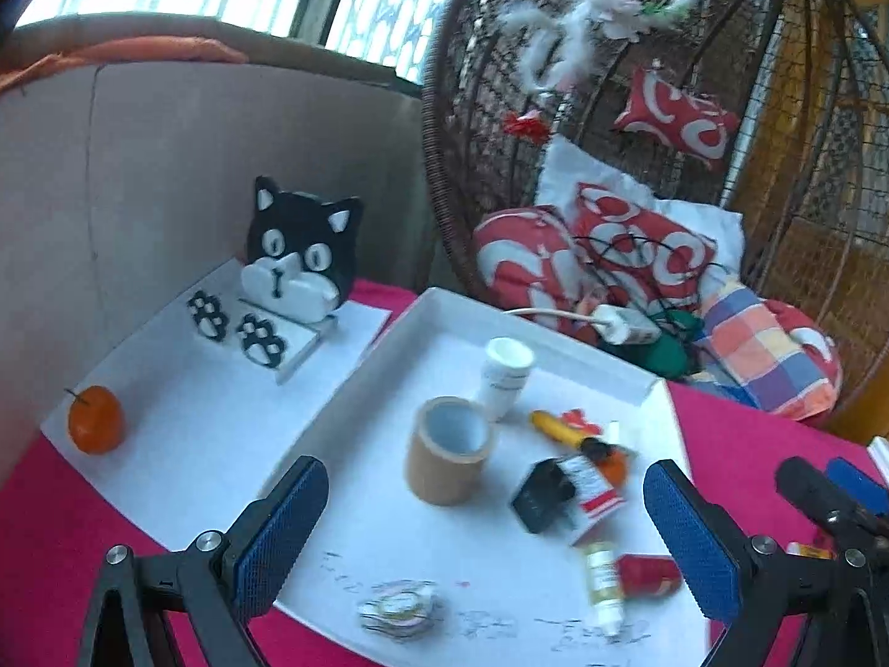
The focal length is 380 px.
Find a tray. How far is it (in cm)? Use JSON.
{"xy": [515, 635], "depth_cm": 16.8}
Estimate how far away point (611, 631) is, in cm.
17.2
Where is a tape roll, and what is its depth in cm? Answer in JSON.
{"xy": [450, 447], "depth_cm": 21.9}
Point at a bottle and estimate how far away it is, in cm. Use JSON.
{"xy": [605, 589], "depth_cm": 18.6}
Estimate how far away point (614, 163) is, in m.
0.880
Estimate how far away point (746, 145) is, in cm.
76.8
